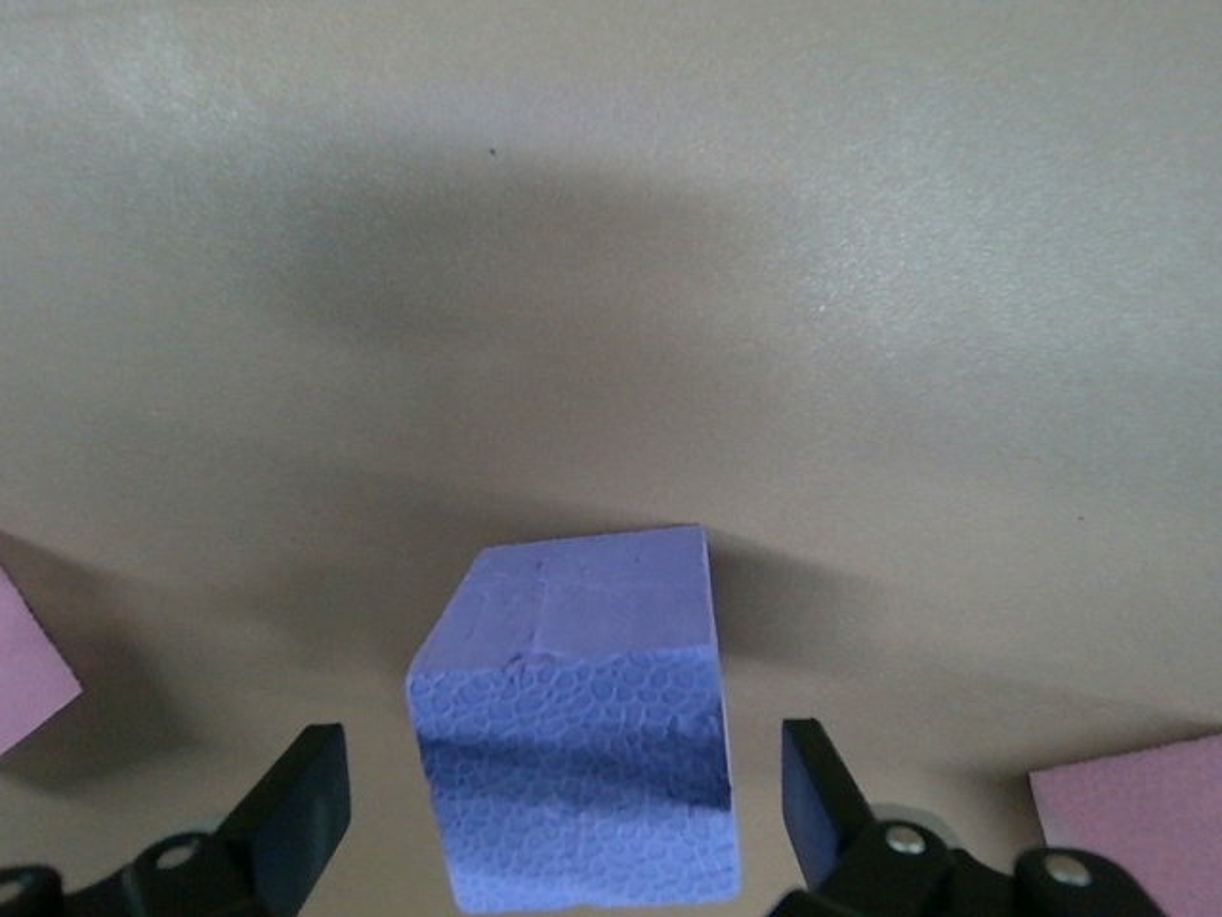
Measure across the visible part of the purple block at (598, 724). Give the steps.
True size ≈ 5.7 cm
Edges: (420, 743), (722, 711)
Apparent size = √((722 - 420)² + (743 - 711)²) = 304 px
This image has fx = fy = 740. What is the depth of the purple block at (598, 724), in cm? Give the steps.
Distance from the camera = focal length · true size / apparent size = 740 · 5.7 / 304 = 13.9 cm
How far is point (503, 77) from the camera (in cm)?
16.2
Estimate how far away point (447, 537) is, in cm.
19.4
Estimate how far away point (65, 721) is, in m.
0.222
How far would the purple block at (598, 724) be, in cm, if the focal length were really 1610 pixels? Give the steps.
Distance from the camera = focal length · true size / apparent size = 1610 · 5.7 / 304 = 30.2 cm
